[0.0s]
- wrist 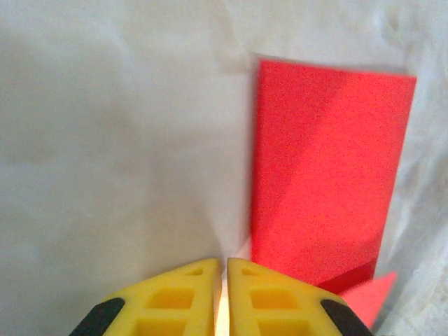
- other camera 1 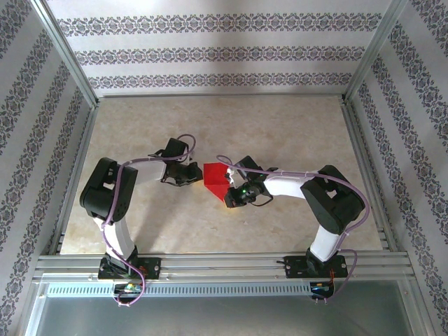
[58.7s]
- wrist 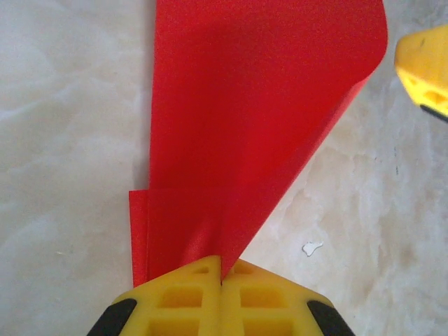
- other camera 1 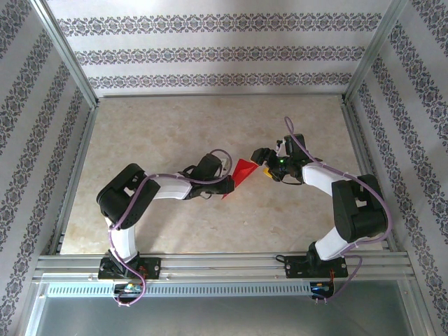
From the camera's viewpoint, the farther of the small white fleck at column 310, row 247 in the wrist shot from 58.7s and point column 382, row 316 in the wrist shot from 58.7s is point column 382, row 316 in the wrist shot from 58.7s.
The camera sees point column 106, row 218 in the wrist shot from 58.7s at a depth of 8.4 cm.
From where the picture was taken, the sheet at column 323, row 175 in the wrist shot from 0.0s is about 11.4 cm away.
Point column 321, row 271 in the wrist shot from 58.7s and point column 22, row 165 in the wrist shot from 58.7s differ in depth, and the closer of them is point column 22, row 165 in the wrist shot from 58.7s.
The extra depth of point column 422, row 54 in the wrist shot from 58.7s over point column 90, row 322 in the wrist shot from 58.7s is 4.6 cm.
